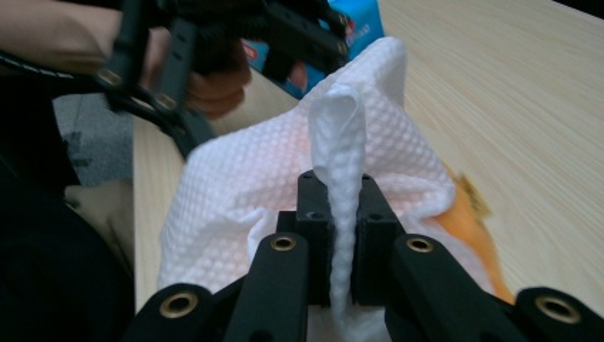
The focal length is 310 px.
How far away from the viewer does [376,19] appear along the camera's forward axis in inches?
12.18

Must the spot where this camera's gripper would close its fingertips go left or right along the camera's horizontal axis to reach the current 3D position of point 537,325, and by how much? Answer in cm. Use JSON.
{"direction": "right", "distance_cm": 2.9}

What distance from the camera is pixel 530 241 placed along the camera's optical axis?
20.0 centimetres

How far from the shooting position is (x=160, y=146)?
0.907ft

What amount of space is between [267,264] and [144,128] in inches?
10.93

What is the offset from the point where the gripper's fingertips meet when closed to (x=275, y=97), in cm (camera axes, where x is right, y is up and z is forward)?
(-3.6, 8.2, 20.7)

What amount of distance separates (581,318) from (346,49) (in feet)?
0.513

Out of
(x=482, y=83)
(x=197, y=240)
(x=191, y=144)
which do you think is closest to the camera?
(x=197, y=240)

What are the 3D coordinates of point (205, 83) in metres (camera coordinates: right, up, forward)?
(-0.060, 0.055, 0.195)

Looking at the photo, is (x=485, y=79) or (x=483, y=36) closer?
(x=485, y=79)

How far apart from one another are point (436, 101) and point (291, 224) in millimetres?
271

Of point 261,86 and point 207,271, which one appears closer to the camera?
point 207,271

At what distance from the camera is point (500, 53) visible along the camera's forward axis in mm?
363

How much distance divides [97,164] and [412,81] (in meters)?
1.294

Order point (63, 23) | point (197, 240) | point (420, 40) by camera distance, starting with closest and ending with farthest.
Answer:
1. point (197, 240)
2. point (63, 23)
3. point (420, 40)

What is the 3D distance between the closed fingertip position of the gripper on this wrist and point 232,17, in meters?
0.112

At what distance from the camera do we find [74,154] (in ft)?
4.179

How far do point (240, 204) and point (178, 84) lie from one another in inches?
3.09

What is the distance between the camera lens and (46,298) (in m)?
0.233

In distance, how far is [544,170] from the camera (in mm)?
240

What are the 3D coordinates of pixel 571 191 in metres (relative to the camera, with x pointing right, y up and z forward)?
(0.198, -0.015, 0.225)

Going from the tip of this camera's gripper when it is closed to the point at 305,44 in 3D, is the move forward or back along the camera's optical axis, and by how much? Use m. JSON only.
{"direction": "forward", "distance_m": 0.056}

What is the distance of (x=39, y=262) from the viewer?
0.820 feet

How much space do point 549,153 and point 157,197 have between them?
31.5 cm

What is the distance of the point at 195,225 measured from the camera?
9.1 centimetres

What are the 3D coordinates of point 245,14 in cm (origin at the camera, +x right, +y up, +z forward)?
(-3.0, 8.3, 16.5)

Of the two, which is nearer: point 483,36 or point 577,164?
point 577,164
